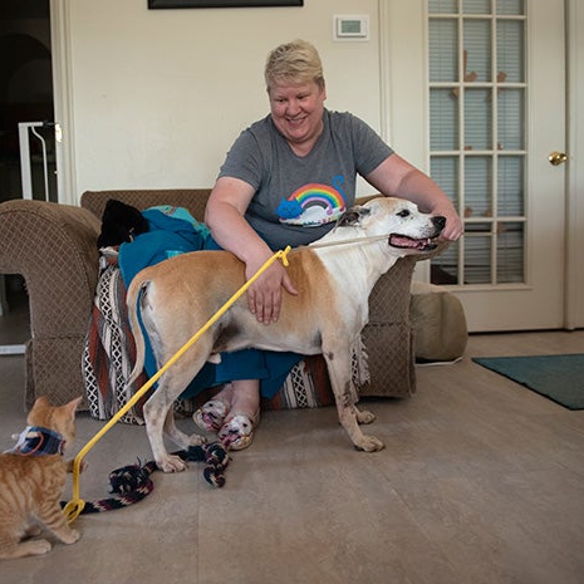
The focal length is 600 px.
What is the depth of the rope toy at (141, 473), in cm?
134.9
